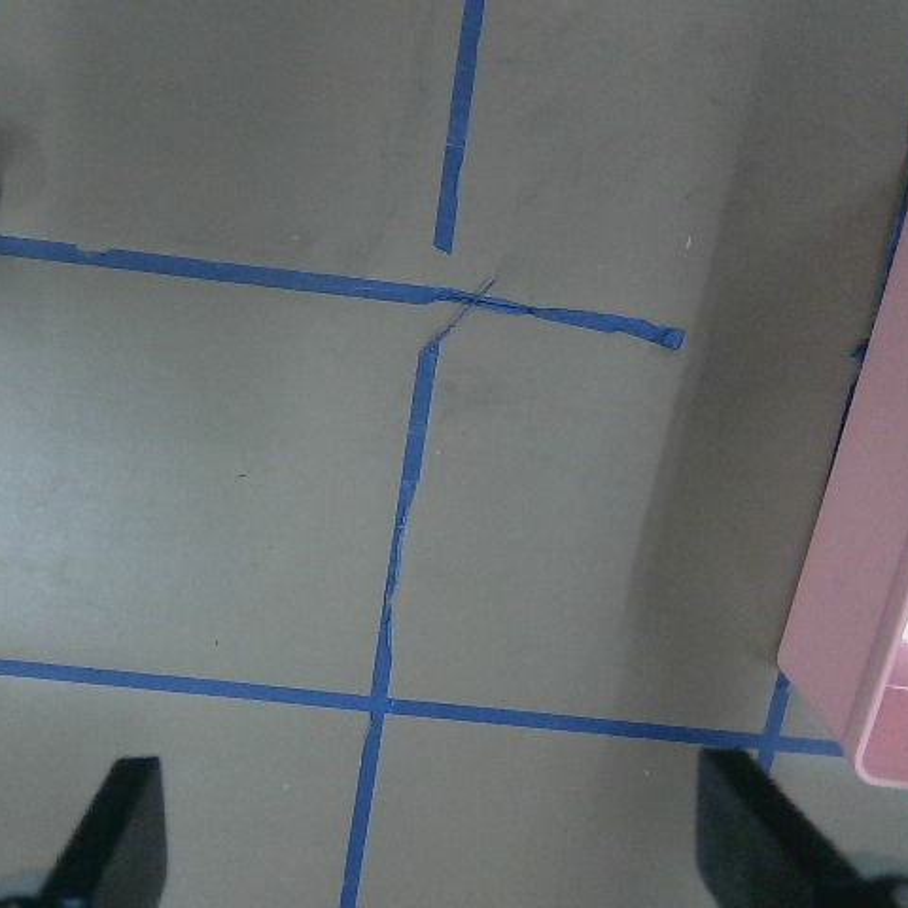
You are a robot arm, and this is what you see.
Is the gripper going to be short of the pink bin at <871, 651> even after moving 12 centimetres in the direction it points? Yes.
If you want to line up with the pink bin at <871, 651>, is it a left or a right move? Right.
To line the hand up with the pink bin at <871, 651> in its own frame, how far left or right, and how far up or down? 22.8 centimetres to the right, 6.0 centimetres down.
